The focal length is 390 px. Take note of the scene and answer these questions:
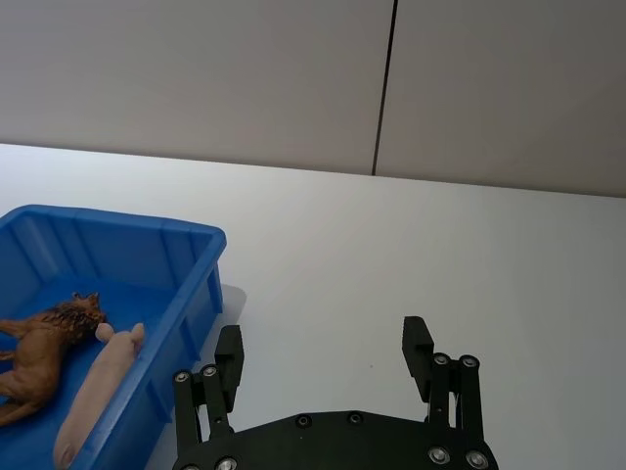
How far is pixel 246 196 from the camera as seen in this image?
458mm

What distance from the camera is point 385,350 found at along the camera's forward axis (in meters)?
0.30

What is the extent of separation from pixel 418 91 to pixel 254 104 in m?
0.20

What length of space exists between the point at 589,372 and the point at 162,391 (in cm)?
31.1

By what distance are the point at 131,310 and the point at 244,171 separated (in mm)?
238

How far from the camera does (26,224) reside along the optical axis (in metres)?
0.31

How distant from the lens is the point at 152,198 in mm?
451

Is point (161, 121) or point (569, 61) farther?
point (161, 121)

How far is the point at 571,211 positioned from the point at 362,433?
46.9cm

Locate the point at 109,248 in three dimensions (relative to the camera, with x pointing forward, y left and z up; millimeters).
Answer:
(316, 167, -11)

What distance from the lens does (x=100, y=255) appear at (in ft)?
1.06

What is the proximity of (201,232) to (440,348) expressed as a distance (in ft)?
0.68

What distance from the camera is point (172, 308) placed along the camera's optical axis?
0.769 feet

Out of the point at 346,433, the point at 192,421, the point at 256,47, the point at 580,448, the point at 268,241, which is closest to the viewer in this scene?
the point at 346,433

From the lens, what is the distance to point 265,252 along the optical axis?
0.39m

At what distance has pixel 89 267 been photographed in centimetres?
33.6

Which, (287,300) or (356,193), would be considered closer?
(287,300)

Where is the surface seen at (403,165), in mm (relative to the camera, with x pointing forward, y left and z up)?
(507, -121, 91)

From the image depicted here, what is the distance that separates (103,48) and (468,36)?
0.43 m

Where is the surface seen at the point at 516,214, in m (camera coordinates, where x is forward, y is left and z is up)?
(0.445, -0.239, 0.024)

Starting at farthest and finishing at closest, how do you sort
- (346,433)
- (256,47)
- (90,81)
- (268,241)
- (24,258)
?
(90,81) → (256,47) → (268,241) → (24,258) → (346,433)

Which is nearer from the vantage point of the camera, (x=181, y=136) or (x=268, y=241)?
(x=268, y=241)

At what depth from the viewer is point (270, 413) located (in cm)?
26.4
